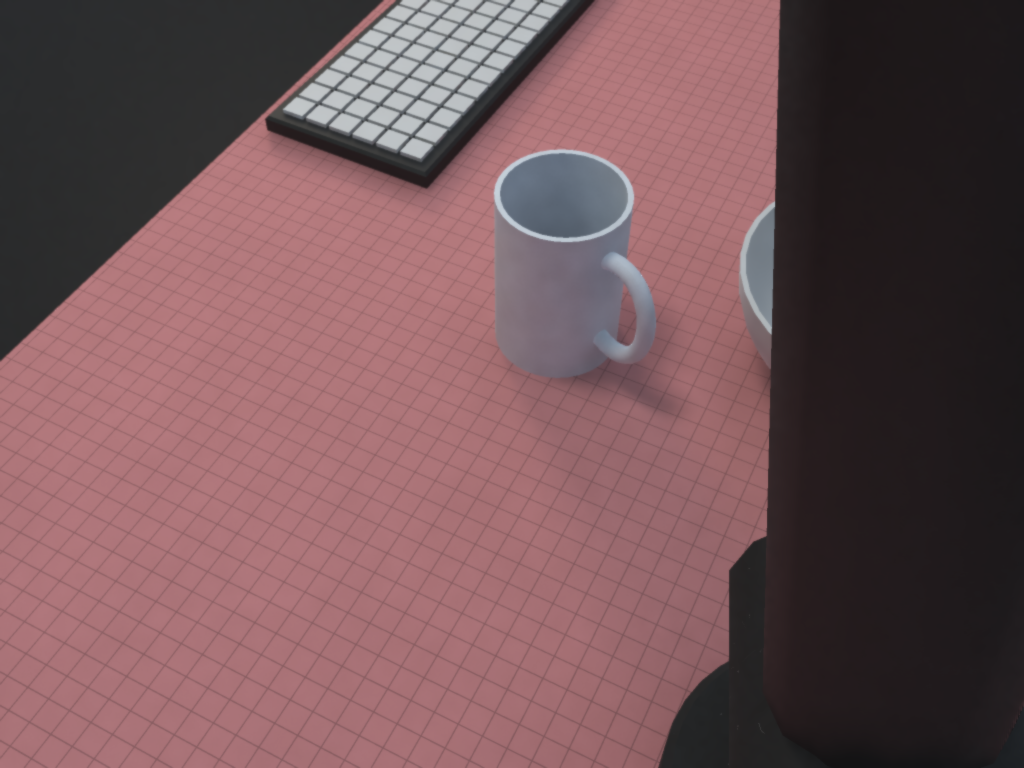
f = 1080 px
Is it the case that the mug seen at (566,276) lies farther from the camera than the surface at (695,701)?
Yes
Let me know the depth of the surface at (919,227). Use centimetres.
16.5
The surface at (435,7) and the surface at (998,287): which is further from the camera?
surface at (435,7)
